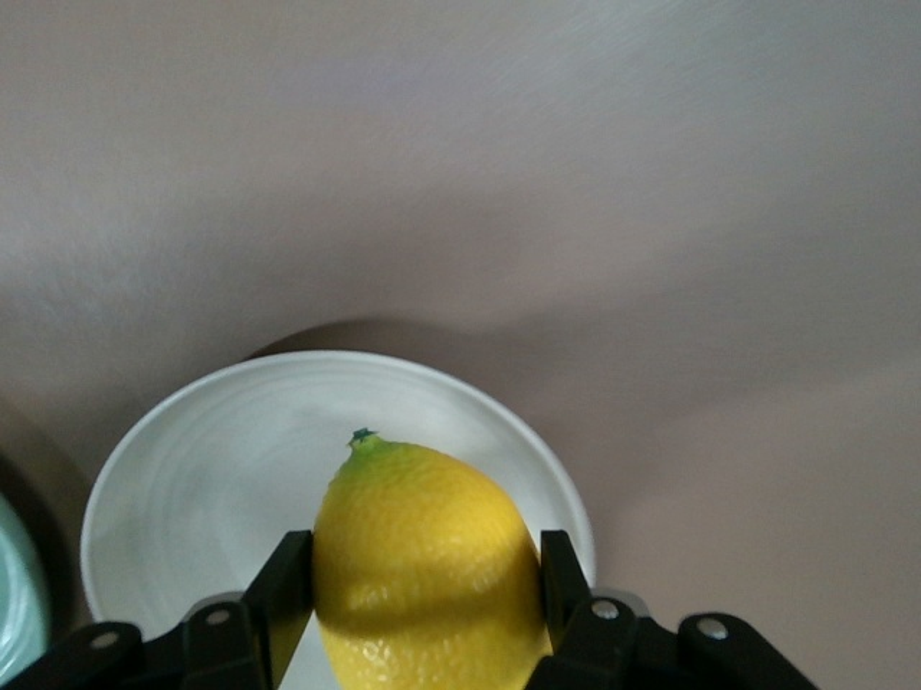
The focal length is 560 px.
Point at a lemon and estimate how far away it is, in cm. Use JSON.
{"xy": [426, 568], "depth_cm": 13.0}
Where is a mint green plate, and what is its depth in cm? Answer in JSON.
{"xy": [23, 592], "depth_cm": 22.9}
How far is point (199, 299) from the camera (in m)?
0.212
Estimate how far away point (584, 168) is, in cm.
20.1
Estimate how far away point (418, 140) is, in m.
0.196
